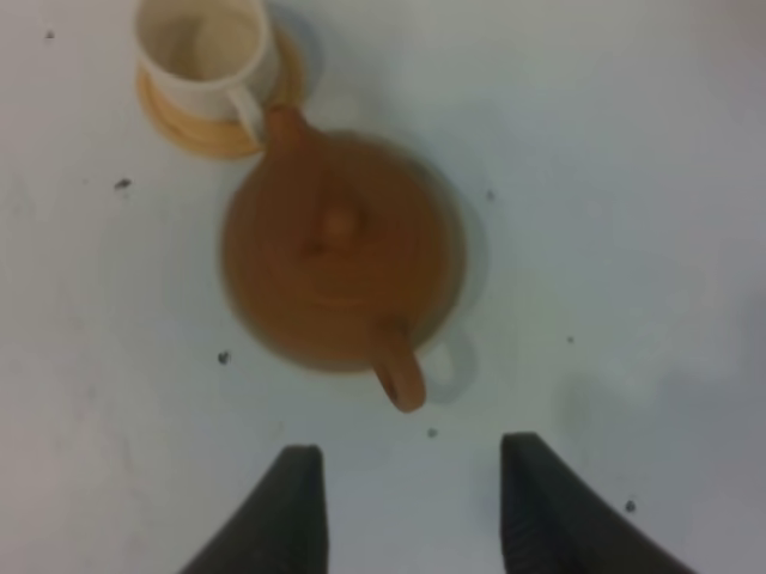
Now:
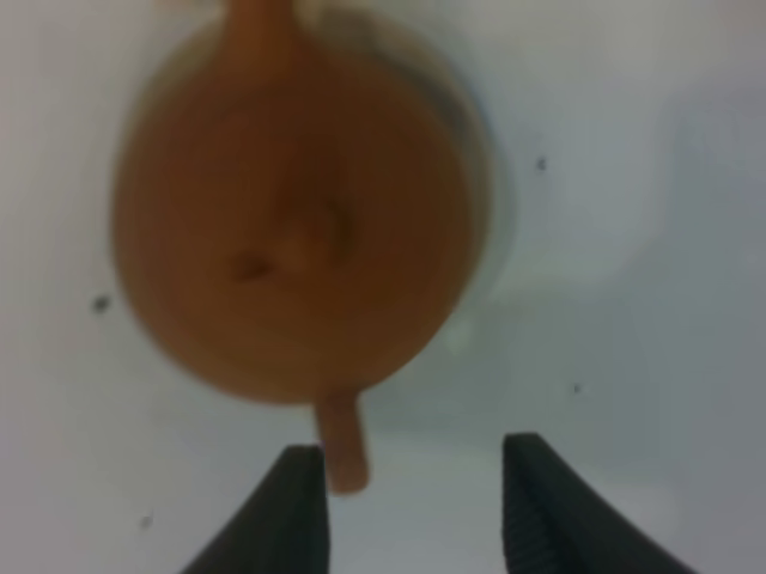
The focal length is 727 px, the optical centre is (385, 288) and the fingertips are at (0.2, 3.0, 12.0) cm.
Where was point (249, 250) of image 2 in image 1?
[308, 239]
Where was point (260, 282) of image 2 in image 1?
[319, 258]
